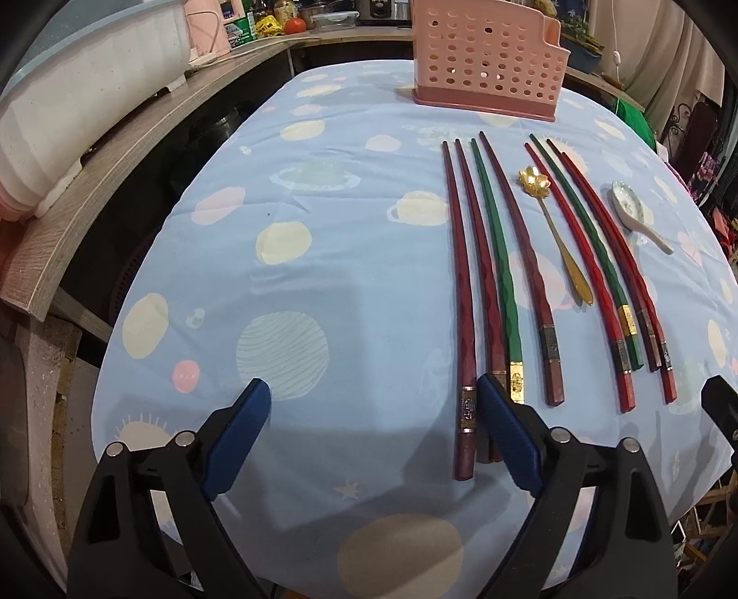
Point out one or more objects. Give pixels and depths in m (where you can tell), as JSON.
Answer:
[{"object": "pink perforated holder", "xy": [489, 60]}, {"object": "ceramic spoon", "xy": [634, 212]}, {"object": "gold spoon", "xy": [554, 231], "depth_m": 0.156}, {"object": "planet-print tablecloth", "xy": [286, 258], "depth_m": 0.157}]

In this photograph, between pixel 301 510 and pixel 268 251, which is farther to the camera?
pixel 268 251

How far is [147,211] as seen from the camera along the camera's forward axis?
467 millimetres

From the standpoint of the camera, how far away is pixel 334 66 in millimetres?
401

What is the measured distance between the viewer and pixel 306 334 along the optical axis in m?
0.132

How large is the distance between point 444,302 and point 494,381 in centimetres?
4.7

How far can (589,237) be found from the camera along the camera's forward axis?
153 mm

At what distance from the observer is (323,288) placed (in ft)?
0.476

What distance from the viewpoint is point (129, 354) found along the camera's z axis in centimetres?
13.1

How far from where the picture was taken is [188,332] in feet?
0.449

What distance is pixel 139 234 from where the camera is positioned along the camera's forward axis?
454 mm

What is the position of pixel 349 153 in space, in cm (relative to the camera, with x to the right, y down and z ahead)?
(-1.6, -11.9, 20.9)

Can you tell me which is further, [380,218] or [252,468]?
[380,218]

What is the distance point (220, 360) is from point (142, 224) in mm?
572

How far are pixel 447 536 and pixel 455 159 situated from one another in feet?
0.789

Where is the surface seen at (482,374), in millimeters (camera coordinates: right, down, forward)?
(50, 34, 117)

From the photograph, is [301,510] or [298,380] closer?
[301,510]

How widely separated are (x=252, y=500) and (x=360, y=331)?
0.095 m
